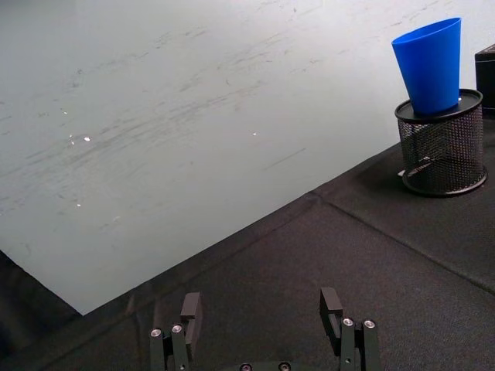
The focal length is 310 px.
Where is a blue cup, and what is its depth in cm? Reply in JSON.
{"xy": [431, 63], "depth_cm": 29.9}
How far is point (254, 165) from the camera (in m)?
0.727
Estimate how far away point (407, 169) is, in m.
0.382
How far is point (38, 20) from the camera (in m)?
0.520
